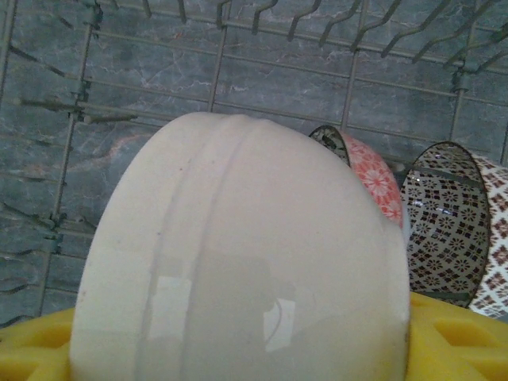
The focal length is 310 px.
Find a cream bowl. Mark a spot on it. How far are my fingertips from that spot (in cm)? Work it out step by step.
Where the fingertips would meet: pixel (258, 304), depth ~ 9.3 cm
Cream bowl: pixel (238, 263), depth ~ 6.1 cm
Ahead = object depth - fingertip depth = 6.1 - 9.3 = -3.2 cm
Right of the fingertips ~ -0.4 cm
Down from the fingertips ~ -2.1 cm
Total distance = sqrt(ahead**2 + right**2 + down**2) = sqrt((-3.2)**2 + (-0.4)**2 + (-2.1)**2) = 3.8 cm
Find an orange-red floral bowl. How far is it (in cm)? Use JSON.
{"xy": [371, 173], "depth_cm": 14.9}
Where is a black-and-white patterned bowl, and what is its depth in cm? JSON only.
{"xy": [444, 213], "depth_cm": 23.8}
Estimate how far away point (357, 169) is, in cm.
14.6
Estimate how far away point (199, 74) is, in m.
0.285
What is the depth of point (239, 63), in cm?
28.6
